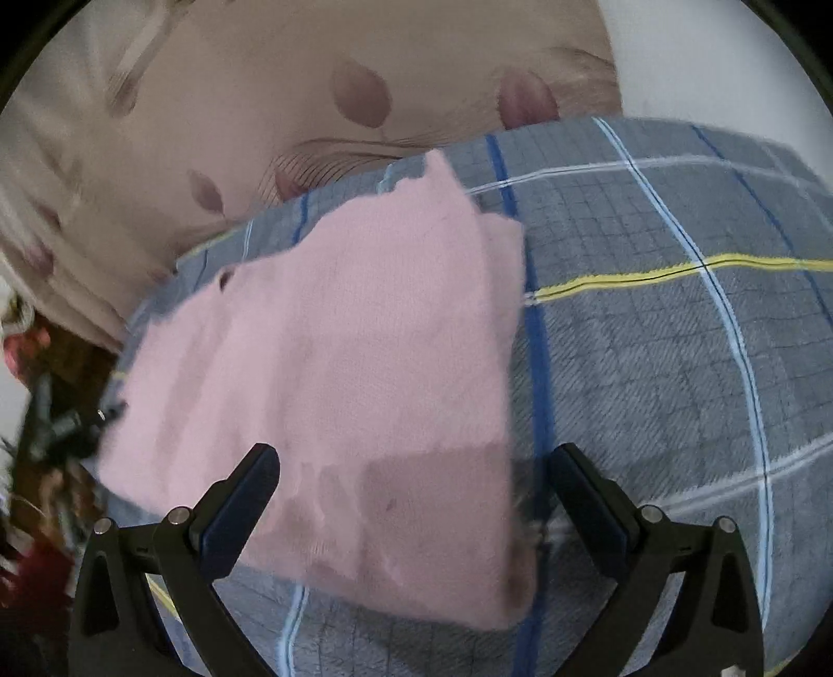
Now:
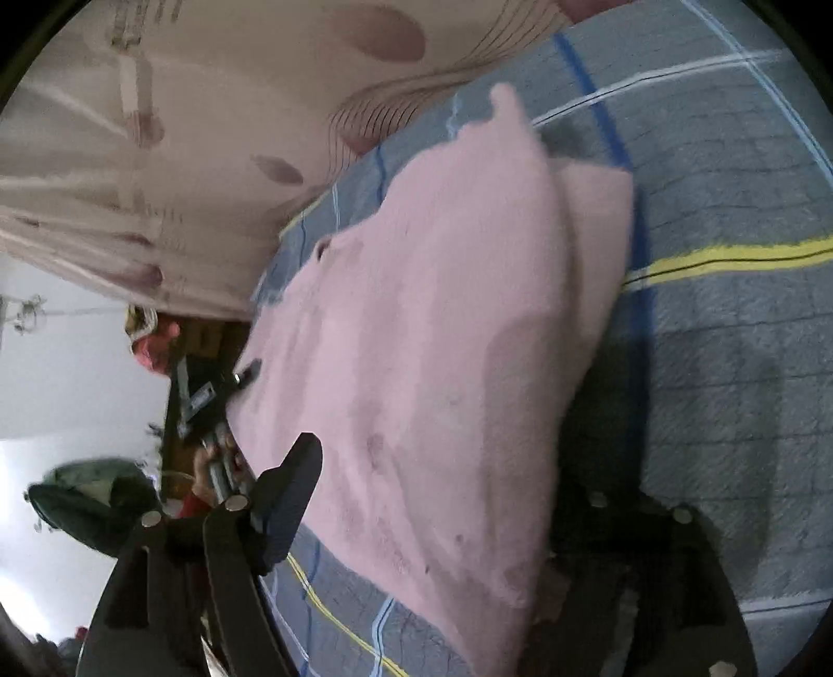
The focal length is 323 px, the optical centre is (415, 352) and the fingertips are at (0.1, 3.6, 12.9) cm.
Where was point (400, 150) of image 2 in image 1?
[326, 201]
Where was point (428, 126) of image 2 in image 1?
[359, 185]
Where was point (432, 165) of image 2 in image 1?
[361, 214]
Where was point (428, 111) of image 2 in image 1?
[361, 173]
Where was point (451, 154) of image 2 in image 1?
[380, 209]
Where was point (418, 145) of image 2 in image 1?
[346, 198]
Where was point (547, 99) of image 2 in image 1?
[468, 181]
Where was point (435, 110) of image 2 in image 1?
[368, 174]
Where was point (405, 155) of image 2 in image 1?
[330, 205]
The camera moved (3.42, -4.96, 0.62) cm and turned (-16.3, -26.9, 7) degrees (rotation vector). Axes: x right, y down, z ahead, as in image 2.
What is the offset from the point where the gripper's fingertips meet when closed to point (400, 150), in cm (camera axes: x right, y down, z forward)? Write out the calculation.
Match in image 1: (326, 201)
Lens distortion: too large to triangulate
Estimated depth: about 25.0 cm
Right of the camera: about -1.4 cm
Down from the camera: about -18.2 cm
From the fingertips = (right, down, depth) - fingertips = (-1.4, -18.2, 25.0) - (0.1, 3.6, 12.9) = (-1.5, -21.8, 12.1) cm
Would closing now pinch that exact spot? no
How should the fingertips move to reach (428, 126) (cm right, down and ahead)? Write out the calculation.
Match in image 1: (359, 185)
Lens distortion: too large to triangulate
Estimated depth: about 22.0 cm
Right of the camera: about 1.1 cm
Down from the camera: about -18.9 cm
From the fingertips = (right, down, depth) - fingertips = (1.1, -18.9, 22.0) - (0.1, 3.6, 12.9) = (1.0, -22.5, 9.1) cm
Would closing now pinch that exact spot? no
